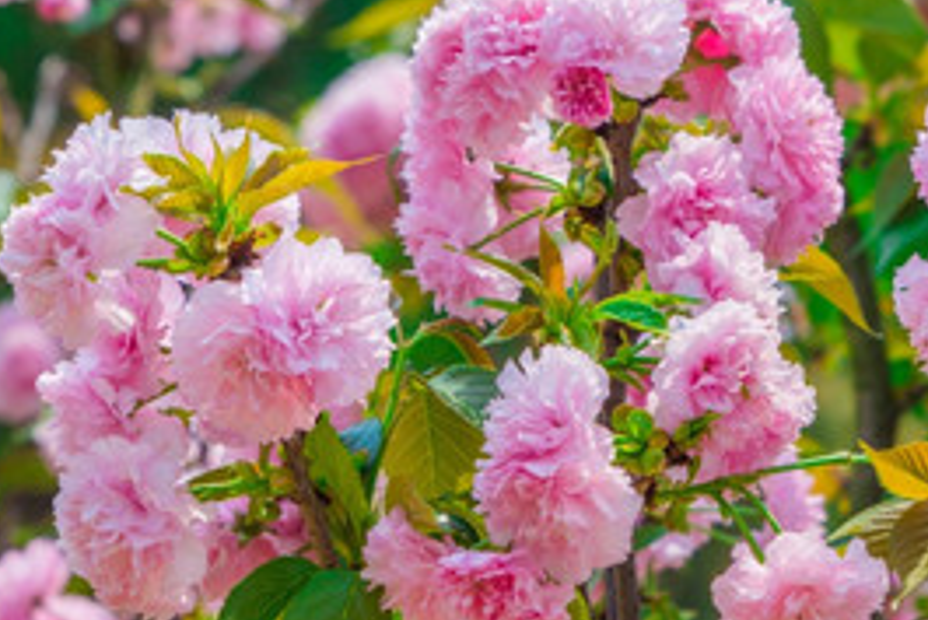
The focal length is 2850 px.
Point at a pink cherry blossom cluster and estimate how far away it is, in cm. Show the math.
Pixel: (176, 359)
Endpoints: (169, 120), (183, 611)
Size in the image = sqrt((183 - 169)^2 + (611 - 120)^2) = 491 px
Real size: about 11.6 cm
Distance from the camera = focal length * real size / size in the image = 2850 * 11.6 / 491 = 67.3 cm
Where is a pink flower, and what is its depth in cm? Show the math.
Pixel: (555, 467)
Endpoints: (537, 352), (576, 583)
Size in the image = sqrt((576 - 537)^2 + (583 - 352)^2) = 234 px
Real size: about 5.3 cm
Distance from the camera = focal length * real size / size in the image = 2850 * 5.3 / 234 = 64.6 cm
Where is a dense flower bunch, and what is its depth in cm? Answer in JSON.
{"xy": [684, 218], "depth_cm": 70.1}
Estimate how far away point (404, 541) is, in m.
0.663
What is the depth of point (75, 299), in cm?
67.3
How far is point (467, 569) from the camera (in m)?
0.652
